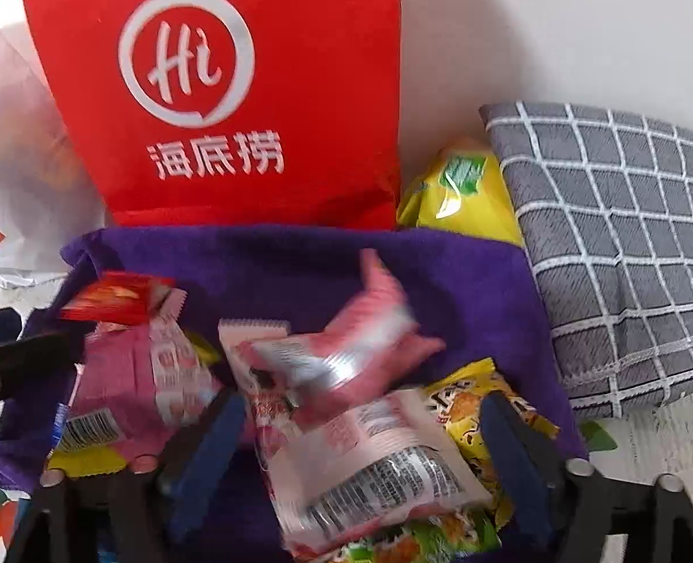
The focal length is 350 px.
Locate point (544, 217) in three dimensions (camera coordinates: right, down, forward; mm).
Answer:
(120, -41, 191)

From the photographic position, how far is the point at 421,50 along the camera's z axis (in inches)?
8.93

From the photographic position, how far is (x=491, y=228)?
21.3cm

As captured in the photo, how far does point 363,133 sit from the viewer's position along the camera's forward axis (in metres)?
0.18

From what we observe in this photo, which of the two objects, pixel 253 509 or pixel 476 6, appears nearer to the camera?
pixel 253 509

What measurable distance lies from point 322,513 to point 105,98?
246 mm

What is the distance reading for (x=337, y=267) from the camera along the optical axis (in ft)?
0.75

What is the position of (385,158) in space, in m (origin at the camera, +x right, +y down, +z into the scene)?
(0.022, -0.070, 0.193)

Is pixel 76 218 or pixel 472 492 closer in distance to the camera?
pixel 472 492

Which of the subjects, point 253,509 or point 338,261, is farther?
point 338,261

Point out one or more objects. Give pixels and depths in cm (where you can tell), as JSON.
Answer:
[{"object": "blurred pink packet", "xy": [372, 329], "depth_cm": 15.3}, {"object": "yellow packet", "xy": [475, 403]}, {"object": "yellow bag", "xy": [458, 191], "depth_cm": 22.4}, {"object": "pink-and-white packet", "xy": [384, 472], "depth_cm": 11.0}, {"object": "green packet", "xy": [401, 558], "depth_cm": 9.3}, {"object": "grey checked cloth", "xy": [636, 254], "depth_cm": 18.4}]

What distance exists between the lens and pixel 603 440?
14.9cm

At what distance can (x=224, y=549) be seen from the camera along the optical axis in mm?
125

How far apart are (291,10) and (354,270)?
158mm

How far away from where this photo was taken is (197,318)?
8.73 inches

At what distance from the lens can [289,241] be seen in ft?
0.74

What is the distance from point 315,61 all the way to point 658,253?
0.26 m

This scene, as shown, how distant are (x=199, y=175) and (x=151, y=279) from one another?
0.07 m
